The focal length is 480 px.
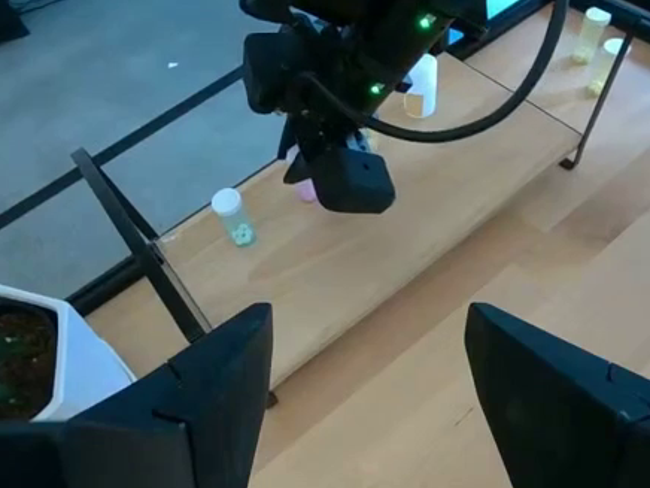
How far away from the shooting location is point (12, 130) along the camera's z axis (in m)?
2.027

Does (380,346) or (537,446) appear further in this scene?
(380,346)

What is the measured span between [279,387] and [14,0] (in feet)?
9.567

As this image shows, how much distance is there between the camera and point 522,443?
80mm

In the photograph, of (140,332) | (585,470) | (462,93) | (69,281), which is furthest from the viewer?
(69,281)

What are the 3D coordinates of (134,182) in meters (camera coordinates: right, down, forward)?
(-0.697, -0.224, 1.762)

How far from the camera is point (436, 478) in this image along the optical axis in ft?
1.265

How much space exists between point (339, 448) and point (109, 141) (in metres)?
1.827

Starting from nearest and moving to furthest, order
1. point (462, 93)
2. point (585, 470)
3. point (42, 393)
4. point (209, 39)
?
1. point (585, 470)
2. point (42, 393)
3. point (462, 93)
4. point (209, 39)

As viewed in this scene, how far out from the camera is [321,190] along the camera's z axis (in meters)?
0.359

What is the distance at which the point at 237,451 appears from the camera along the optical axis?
3.27 inches

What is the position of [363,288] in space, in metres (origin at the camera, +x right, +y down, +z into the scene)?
(0.034, 0.040, 0.433)

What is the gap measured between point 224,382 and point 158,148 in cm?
191.7

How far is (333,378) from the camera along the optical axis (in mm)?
439

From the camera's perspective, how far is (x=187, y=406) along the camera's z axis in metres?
0.063

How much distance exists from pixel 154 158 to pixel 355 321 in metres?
1.595

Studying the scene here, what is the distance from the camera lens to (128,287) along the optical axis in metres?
0.519

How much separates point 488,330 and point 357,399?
14.01 inches

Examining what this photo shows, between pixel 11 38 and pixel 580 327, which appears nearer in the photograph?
pixel 580 327

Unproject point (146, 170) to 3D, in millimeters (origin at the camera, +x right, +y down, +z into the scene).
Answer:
(-662, -271, 1788)

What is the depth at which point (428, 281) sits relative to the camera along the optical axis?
1.565 ft

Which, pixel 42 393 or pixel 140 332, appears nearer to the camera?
pixel 42 393

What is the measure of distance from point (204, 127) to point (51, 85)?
0.865 meters
